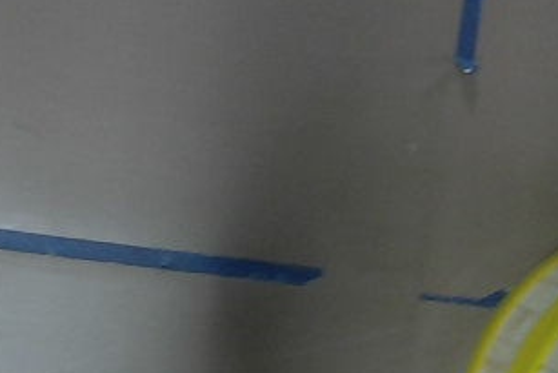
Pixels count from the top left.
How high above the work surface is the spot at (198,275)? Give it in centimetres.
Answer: Roughly 0.0 cm
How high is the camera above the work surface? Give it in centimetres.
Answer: Roughly 42.4 cm
